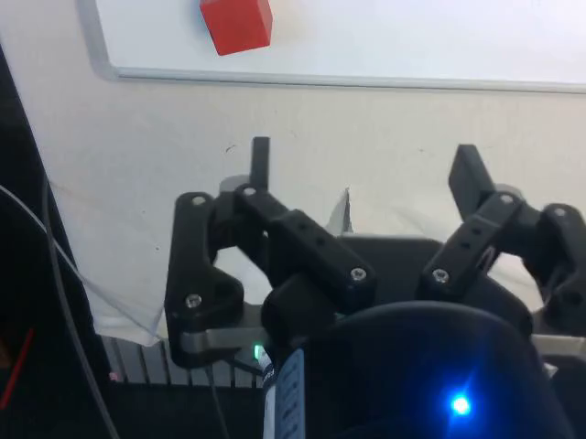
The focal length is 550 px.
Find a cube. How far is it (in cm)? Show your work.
Pixel: (236, 24)
Opposite edges: (207, 27), (271, 27)
Size in the image = 271 − 207 = 64 px
True size ≈ 5.7 cm
Distance from the camera = focal length × true size ÷ size in the image = 550 × 5.7 ÷ 64 = 49.0 cm
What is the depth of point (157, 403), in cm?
109.6
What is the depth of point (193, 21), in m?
0.54
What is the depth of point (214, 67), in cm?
57.7
